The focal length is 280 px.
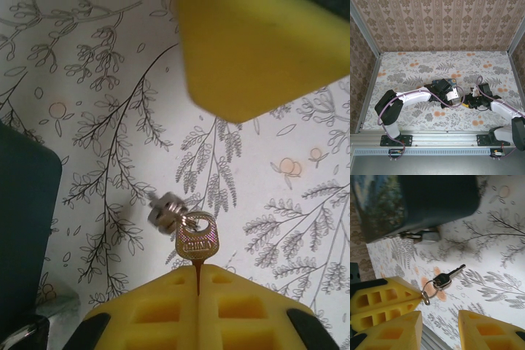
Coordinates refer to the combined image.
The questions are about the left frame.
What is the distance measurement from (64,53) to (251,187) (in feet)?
0.423

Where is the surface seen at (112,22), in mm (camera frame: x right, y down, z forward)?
(-36, -88, 166)

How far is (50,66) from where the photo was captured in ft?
0.525

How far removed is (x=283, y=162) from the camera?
16.3 cm

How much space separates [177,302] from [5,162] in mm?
70

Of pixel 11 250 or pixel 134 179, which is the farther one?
pixel 134 179

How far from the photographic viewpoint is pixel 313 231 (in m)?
0.160

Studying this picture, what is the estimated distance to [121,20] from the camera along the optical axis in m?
0.166

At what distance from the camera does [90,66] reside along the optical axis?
162mm

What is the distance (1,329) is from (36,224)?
0.042m

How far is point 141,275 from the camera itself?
15.1 centimetres

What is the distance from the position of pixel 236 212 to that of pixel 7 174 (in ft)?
0.363

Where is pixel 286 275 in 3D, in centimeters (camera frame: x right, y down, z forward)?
(6.3, 5.7, 15.6)

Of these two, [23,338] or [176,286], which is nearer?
[176,286]

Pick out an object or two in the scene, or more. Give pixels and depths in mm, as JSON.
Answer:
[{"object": "brass key", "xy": [195, 240], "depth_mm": 101}]

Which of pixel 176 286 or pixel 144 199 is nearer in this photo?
pixel 176 286

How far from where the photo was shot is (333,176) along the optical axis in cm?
16.5

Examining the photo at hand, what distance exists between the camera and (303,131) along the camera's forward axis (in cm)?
16.7
